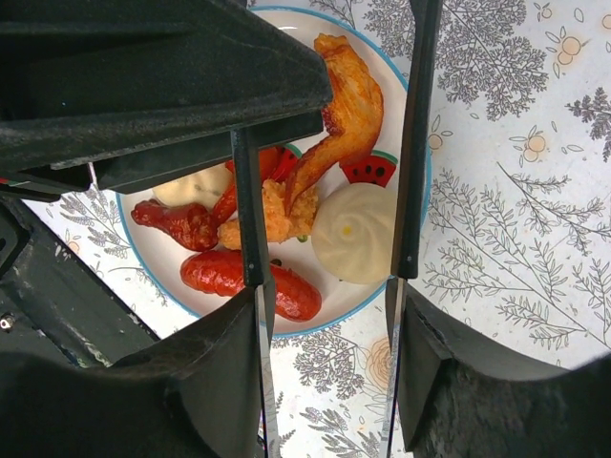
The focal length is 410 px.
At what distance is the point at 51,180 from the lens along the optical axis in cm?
12.0

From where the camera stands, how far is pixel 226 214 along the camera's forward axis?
0.267 m

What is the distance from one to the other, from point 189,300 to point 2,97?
19.4cm

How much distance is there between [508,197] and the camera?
0.247 m

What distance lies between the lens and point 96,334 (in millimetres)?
319

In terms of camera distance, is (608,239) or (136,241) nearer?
(608,239)

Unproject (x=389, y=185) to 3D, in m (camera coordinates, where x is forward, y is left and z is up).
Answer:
(0.254, -0.052, 0.027)

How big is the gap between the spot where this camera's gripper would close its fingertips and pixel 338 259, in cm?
8.0

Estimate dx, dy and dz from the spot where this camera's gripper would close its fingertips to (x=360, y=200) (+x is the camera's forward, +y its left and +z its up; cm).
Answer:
(7.9, -2.2, 3.6)

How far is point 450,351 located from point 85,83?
0.100 metres

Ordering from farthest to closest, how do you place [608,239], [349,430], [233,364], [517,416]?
1. [349,430]
2. [608,239]
3. [233,364]
4. [517,416]

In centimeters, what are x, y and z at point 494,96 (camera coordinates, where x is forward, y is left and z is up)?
(24.6, -11.6, 8.1)

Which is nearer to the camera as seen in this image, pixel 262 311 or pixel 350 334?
pixel 262 311

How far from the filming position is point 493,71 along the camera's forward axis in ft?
0.805

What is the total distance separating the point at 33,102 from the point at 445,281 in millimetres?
229

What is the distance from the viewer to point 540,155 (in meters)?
0.241

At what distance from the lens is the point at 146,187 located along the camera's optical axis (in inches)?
5.99

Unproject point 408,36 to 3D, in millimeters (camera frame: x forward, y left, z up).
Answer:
(255, -64, 121)

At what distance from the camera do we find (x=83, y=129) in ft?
0.298

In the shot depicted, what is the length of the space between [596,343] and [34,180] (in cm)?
29.2

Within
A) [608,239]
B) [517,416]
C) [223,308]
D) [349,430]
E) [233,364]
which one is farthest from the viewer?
[349,430]

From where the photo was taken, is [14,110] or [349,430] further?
[349,430]

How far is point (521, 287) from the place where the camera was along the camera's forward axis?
24.8 cm

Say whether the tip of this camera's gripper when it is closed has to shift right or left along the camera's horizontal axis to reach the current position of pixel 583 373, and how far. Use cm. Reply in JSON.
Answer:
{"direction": "right", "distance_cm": 1.6}

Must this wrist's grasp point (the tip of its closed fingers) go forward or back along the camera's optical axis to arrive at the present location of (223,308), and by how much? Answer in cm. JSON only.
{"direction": "back", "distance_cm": 3.9}

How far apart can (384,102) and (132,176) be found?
159mm

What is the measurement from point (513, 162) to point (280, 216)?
0.146 metres
